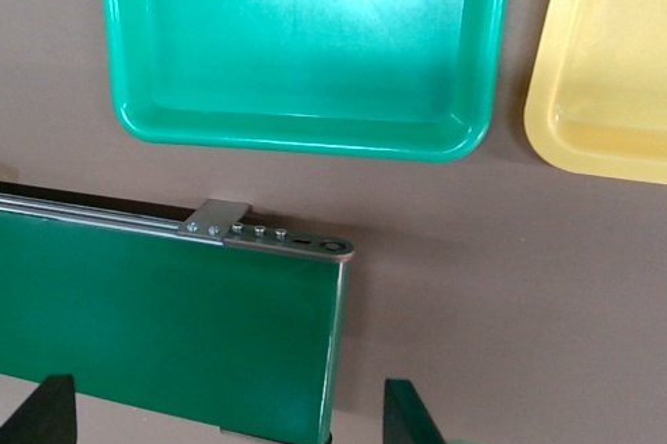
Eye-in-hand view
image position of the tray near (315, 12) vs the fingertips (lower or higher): higher
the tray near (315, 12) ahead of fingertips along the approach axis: 0.19 meters
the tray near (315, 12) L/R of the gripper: right
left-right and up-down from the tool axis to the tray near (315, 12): right: 0.04 meters; up: 0.16 meters
